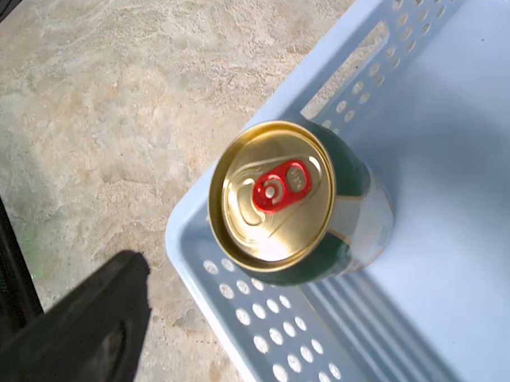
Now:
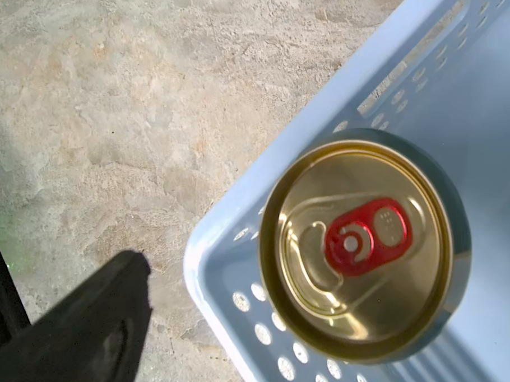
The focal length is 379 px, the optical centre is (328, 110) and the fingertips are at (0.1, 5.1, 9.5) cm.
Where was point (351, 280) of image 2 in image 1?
[270, 217]
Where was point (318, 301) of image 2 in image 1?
[248, 235]
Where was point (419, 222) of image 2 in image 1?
[316, 173]
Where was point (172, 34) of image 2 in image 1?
[172, 71]
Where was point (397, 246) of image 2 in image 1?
[301, 191]
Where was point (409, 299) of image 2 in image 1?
[309, 226]
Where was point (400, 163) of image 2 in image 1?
[306, 136]
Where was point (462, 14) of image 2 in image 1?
[385, 38]
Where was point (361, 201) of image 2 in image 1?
[278, 163]
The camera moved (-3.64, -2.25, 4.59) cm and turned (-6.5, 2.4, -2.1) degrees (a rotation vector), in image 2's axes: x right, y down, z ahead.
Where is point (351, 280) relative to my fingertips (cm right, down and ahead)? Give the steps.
Match in image 1: (270, 217)
Lens distortion: small
Corrected for the turn = (270, 217) rotated by (6.5, -2.4, 2.1) degrees = (252, 170)
Disparity in y = 170 − 280 = -110 px
Pixels from centre = 170 − 110 = 60 px
Depth = (focal length × move down − pixels from centre × move ahead) ÷ disparity = (379 × (-2.25) − 60 × 4.59) ÷ (-110) = (-852.75 − 275.4) ÷ (-110) = -1128.15 ÷ (-110) = 10.3 cm
Right of the camera ≈ 0.6 cm
Down from the camera ≈ 4.3 cm
From the fingertips = (right, down, depth) − fingertips = (0.6, 4.3, 10.3) − (0.1, 5.1, 9.5) = (0.5, -0.8, 0.8) cm
Between the fingers? maybe
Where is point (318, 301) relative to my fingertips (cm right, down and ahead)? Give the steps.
Match in image 1: (248, 235)
Lens distortion: small
Corrected for the turn = (248, 235) rotated by (6.5, -2.4, 2.1) degrees = (230, 187)
Disparity in y = 187 − 301 = -114 px
Pixels from centre = 187 − 110 = 77 px
Depth = (focal length × move down − pixels from centre × move ahead) ÷ disparity = (379 × (-2.25) − 77 × 4.59) ÷ (-114) = (-852.75 − 353.43) ÷ (-114) = -1206.18 ÷ (-114) = 10.6 cm
Right of the camera ≈ -0.3 cm
Down from the camera ≈ 5.0 cm
From the fingertips = (right, down, depth) − fingertips = (-0.3, 5.0, 10.6) − (0.1, 5.1, 9.5) = (-0.4, -0.1, 1.1) cm
Between the fingers? maybe
